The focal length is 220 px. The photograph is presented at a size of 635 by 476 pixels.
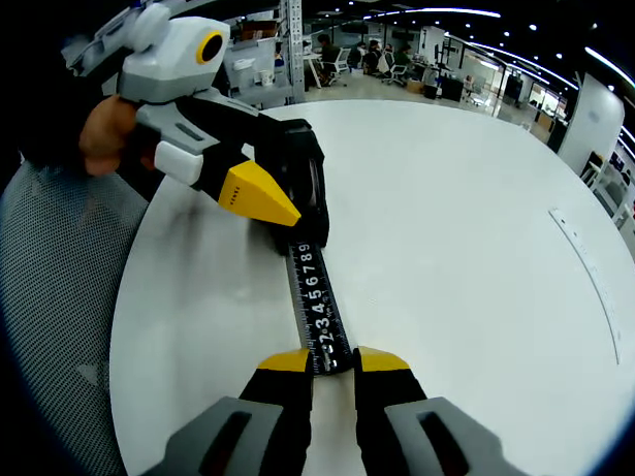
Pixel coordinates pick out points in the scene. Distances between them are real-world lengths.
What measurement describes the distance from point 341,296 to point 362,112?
1.296 ft

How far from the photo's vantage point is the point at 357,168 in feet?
0.805

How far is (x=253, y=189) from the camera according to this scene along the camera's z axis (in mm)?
112

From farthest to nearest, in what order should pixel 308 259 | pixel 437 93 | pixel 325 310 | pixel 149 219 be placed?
pixel 437 93 → pixel 149 219 → pixel 308 259 → pixel 325 310

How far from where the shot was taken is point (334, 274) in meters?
0.158

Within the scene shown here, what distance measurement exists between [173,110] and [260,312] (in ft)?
0.509

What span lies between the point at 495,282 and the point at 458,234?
58 millimetres

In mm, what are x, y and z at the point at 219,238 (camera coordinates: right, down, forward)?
(-91, -1, 188)

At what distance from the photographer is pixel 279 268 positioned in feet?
0.538

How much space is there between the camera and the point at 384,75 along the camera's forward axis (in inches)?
146.91

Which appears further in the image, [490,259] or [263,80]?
[263,80]

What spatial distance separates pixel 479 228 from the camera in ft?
0.589

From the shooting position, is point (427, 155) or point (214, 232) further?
point (427, 155)

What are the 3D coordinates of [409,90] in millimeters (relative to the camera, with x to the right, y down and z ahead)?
(1818, -3028, 3415)

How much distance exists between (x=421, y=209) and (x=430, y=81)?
4.967m

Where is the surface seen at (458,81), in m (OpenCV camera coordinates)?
(2.977, -3.442, 3.041)

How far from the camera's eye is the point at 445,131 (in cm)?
34.1

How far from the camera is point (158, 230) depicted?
0.666 ft

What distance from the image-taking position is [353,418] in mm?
93

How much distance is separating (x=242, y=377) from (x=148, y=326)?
0.098 m

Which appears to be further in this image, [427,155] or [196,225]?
[427,155]

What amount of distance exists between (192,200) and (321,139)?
0.198 meters

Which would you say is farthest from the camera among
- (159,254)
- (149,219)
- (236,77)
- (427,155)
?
(236,77)
